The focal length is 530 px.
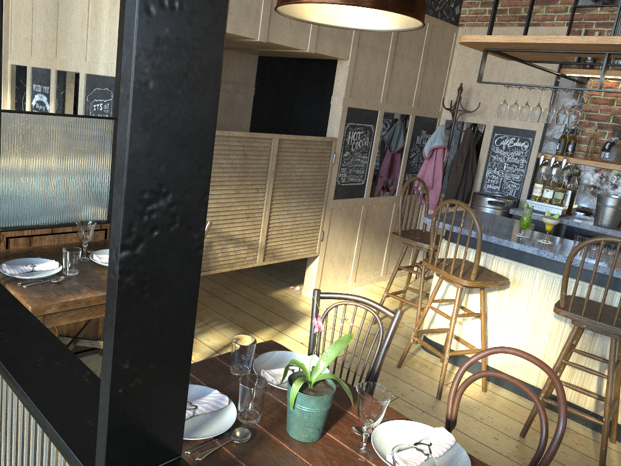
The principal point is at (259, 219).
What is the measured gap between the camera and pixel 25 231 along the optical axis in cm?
278

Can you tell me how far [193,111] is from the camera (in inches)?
10.3

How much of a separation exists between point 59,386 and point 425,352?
3823 millimetres

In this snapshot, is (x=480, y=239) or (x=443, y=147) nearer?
(x=480, y=239)

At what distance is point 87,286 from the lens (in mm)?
2391

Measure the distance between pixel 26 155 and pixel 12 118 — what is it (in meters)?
0.20

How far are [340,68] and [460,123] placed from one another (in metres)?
1.65

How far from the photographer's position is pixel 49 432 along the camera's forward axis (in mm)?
332

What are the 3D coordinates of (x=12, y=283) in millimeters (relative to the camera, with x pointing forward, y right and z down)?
(2319, -1073, 277)

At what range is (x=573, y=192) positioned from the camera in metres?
4.53

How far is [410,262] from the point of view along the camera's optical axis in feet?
18.6

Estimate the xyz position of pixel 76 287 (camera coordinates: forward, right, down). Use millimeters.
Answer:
(2361, -808, 301)

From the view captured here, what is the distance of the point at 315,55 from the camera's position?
4137mm

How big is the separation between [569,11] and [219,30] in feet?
17.2

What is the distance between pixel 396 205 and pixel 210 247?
7.45 ft

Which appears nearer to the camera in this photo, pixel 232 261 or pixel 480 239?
pixel 480 239

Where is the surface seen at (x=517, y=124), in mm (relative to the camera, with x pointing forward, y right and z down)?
(4820, 2323, -852)

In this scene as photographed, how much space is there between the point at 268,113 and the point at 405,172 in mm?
1622

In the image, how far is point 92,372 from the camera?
1.30ft

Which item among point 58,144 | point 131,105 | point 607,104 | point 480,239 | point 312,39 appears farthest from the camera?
point 607,104

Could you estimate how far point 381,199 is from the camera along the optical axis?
4974 millimetres

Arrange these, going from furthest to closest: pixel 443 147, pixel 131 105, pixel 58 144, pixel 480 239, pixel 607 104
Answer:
pixel 443 147
pixel 607 104
pixel 480 239
pixel 58 144
pixel 131 105

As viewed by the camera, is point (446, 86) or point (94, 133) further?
point (446, 86)
